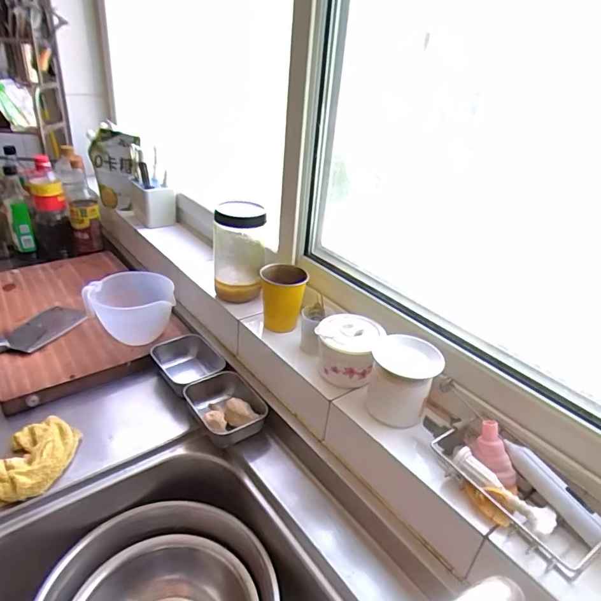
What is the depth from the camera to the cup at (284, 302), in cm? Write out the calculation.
Edges: (284, 263), (284, 333)
Actual size across the line of sight ≈ 12.1 cm
Size in pixels = 333 - 263 = 70 px
Focal length ≈ 450 px
Depth = focal length × actual size / size in pixels = 450 × 12.1 / 70 = 77.8 cm
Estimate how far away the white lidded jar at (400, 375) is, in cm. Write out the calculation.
Edges: (403, 334), (403, 429)
Actual size across the line of sight ≈ 13.0 cm
Size in pixels = 429 - 334 = 95 px
Depth = focal length × actual size / size in pixels = 450 × 13.0 / 95 = 61.6 cm
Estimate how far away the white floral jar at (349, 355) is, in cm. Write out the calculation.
Edges: (349, 313), (349, 389)
Actual size across the line of sight ≈ 11.4 cm
Size in pixels = 389 - 313 = 76 px
Depth = focal length × actual size / size in pixels = 450 × 11.4 / 76 = 67.5 cm
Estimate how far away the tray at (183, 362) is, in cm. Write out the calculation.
Edges: (150, 351), (225, 365)
Actual size across the line of sight ≈ 14.6 cm
Size in pixels = √((225 - 150)² + (365 - 351)²) = 76 px
Depth = focal length × actual size / size in pixels = 450 × 14.6 / 76 = 86.4 cm
